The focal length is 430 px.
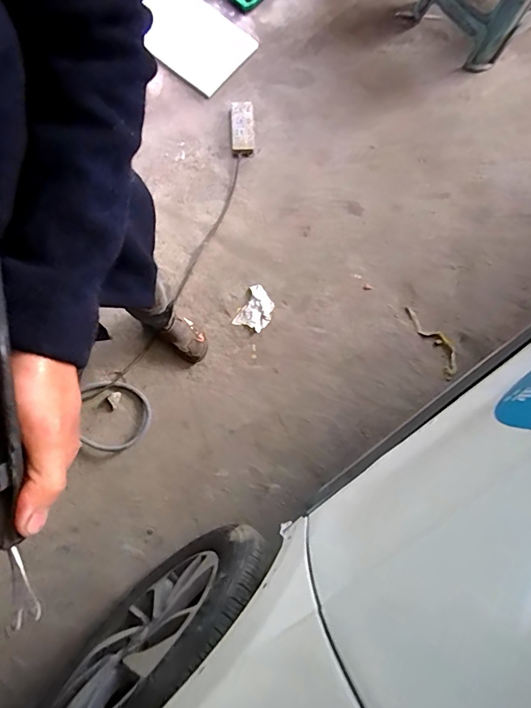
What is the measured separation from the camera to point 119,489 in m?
1.278

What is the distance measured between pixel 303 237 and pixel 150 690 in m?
1.267

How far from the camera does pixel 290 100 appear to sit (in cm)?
157.0

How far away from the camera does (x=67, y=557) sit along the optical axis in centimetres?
125.0

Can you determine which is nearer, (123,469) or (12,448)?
(12,448)

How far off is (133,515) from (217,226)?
96.7cm

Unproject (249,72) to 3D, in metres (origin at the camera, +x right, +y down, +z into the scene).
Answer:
(-0.061, -1.074, 1.575)

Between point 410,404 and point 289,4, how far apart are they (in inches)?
64.90

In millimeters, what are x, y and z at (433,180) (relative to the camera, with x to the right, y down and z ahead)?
(605, -635, 1576)

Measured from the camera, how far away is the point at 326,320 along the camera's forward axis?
145.6 centimetres

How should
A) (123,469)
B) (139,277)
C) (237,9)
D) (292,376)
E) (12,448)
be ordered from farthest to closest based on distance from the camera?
(237,9) > (292,376) > (123,469) > (139,277) > (12,448)

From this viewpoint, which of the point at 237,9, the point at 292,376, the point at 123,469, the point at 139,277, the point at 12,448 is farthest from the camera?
the point at 237,9

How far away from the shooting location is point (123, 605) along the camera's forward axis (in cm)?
116.8

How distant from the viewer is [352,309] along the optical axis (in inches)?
57.77

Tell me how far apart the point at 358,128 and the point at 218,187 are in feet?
1.843

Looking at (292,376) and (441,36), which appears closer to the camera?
(292,376)

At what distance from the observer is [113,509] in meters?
1.265

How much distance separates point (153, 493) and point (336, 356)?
28.57 inches

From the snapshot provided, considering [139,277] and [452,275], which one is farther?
[452,275]

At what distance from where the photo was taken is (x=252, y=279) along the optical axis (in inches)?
56.63

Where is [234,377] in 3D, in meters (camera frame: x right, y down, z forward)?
(-0.103, 0.076, 1.397)

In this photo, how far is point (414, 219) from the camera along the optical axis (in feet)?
5.069

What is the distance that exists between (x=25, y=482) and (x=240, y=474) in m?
1.168
